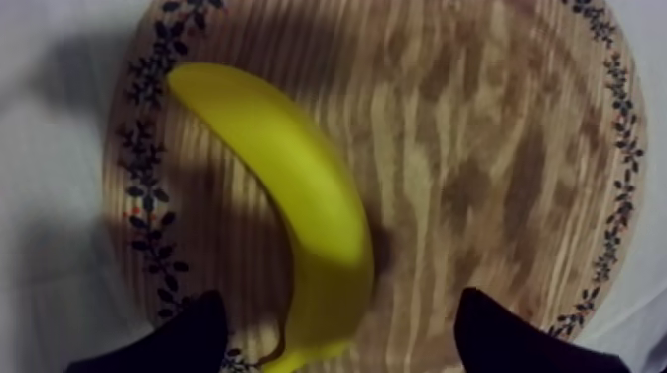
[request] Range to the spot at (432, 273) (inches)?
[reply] I'd estimate 8.6 in.
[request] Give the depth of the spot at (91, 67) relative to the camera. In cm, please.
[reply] About 16.1 cm from the camera.
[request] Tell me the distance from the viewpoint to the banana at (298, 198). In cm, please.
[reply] I'd say 17.3 cm.
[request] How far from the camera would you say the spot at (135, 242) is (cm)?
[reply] Roughly 18.4 cm from the viewpoint.
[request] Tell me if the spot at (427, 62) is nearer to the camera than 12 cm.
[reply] No
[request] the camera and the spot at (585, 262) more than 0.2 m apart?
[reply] Yes
